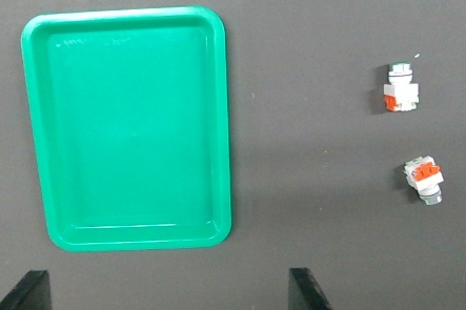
Are my fingertips within 20 cm of the green tray located at x=126, y=128?
No.
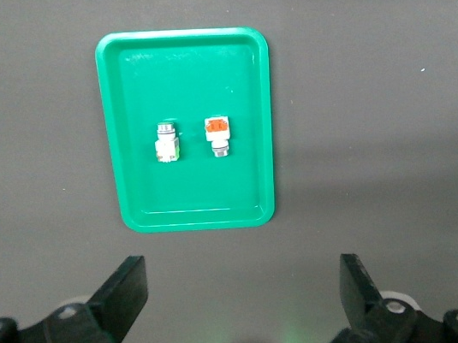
Are my fingertips within 70 cm of the green tray located at x=246, y=114?
Yes.
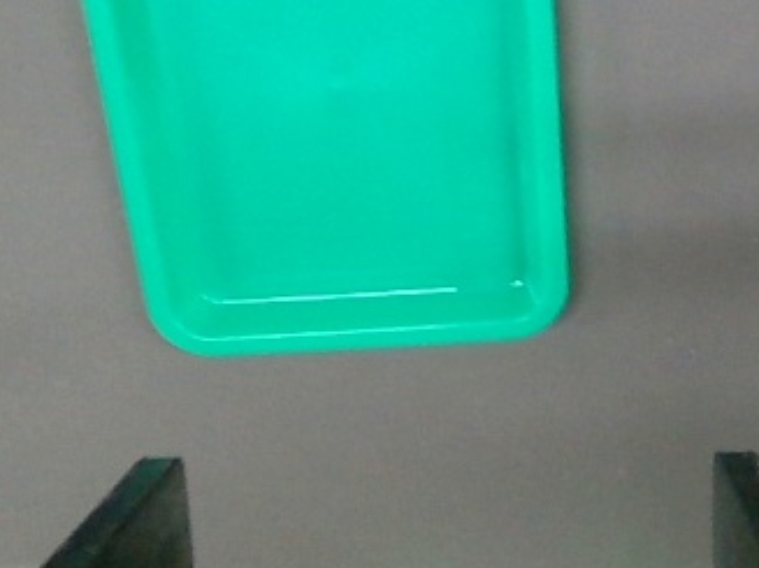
Are my fingertips within 20 cm of the green tray located at x=319, y=61?
No.
